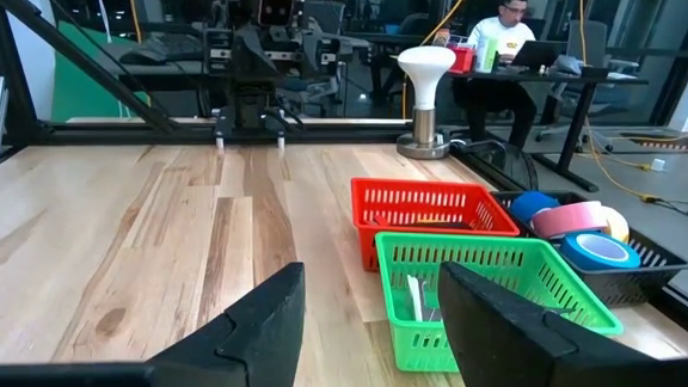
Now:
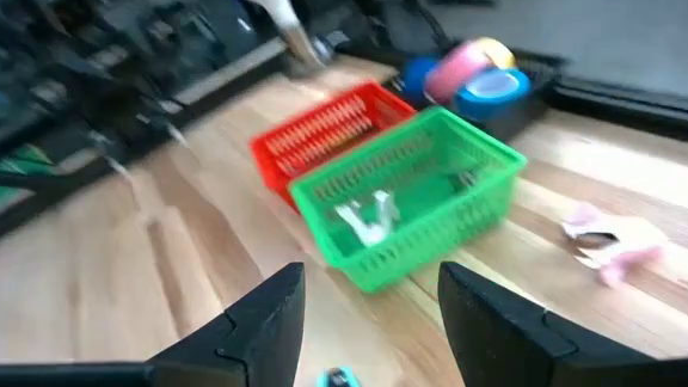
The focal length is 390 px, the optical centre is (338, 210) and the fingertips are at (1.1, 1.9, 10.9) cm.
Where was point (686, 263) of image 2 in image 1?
out of view
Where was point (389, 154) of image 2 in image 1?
[476, 255]
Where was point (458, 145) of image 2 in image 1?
[545, 281]
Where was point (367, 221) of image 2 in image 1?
[428, 305]
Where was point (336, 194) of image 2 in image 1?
[411, 262]
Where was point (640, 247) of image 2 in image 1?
out of view
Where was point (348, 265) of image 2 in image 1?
[400, 328]
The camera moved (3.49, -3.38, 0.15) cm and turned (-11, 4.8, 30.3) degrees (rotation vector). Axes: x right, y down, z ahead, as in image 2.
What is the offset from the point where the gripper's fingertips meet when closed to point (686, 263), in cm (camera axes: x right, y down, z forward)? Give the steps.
In image 1: out of view, so can't triangulate
Depth by eye ≈ 23.3 cm
Right of the camera ≈ 21.0 cm
Down from the camera ≈ 3.2 cm
From the fingertips = (right, down, depth) - fingertips = (21.0, 3.2, 23.3) - (1.1, 1.9, 10.9) = (19.9, 1.3, 12.4) cm
Would the fingertips close on that exact spot? no
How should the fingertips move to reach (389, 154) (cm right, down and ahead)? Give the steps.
In image 1: (476, 255)
Lens distortion: small
Without the rotation = (476, 255) rotated by (11, -4.8, -30.3) degrees = (428, 117)
Parallax in x = 428 - 389 = 39 px
Pixels from centre = 428 - 338 = 90 px
Depth = (focal length * move right - pixels from centre * move ahead) / parallax = (390 * 3.49 - 90 * 0.15) / 39 = (1361.1 - 13.5) / 39 = 1347.6 / 39 = 34.6 cm
Right of the camera = (x - centre x) * depth / focal length = (389 - 338) * 34.6 / 390 = 4.5 cm
Down from the camera = (y - centre y) * depth / focal length = (154 - 210) * 34.6 / 390 = -5.0 cm
From the fingertips = (right, down, depth) - fingertips = (4.5, -5.0, 34.6) - (1.1, 1.9, 10.9) = (3.4, -6.9, 23.7) cm
Would the fingertips close on that exact spot? no
